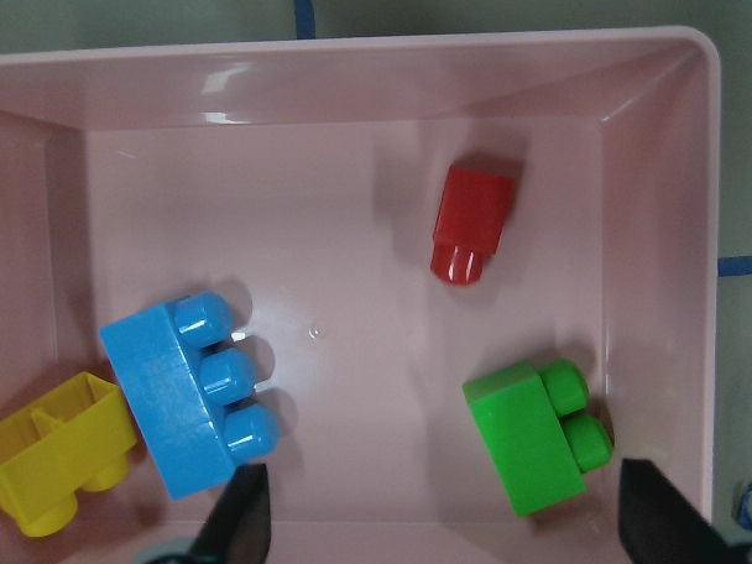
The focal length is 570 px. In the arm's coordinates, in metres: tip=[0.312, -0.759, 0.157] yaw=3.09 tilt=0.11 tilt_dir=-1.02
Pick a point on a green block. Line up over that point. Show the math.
Green block: at (542, 443)
Where the gripper would land: (439, 373)
Gap right in the image ~ 0.051 m
Gap up in the image ~ -0.028 m
Image right, in the arm's axes = (cos(yaw), sin(yaw)) = (cos(3.09), sin(3.09)) = (-0.999, 0.052)
Image up, in the arm's axes = (-sin(yaw), cos(yaw)) = (-0.052, -0.999)
Move = gap right * image right + gap up * image up = 0.051 * (-0.999, 0.052) + (-0.028) * (-0.052, -0.999) = (-0.049, 0.031) m
Goal = tip + move = (0.312, -0.759) + (-0.049, 0.031) = (0.263, -0.728) m
Distance to move = sqrt((-0.049)**2 + 0.031**2) = 0.058 m
Lined up before the move (within 0.02 m)? 0.058 >= 0.02, so no
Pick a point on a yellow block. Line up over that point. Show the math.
Yellow block: at (67, 440)
Where the gripper would land: (439, 373)
Gap right in the image ~ -0.177 m
Gap up in the image ~ -0.022 m
Image right, in the arm's axes = (cos(yaw), sin(yaw)) = (cos(3.09), sin(3.09)) = (-0.999, 0.052)
Image up, in the arm's axes = (-sin(yaw), cos(yaw)) = (-0.052, -0.999)
Move = gap right * image right + gap up * image up = -0.177 * (-0.999, 0.052) + (-0.022) * (-0.052, -0.999) = (0.178, 0.013) m
Goal = tip + move = (0.312, -0.759) + (0.178, 0.013) = (0.490, -0.746) m
Distance to move = sqrt(0.178**2 + 0.013**2) = 0.178 m
Lined up before the move (within 0.02 m)? 0.178 >= 0.02, so no
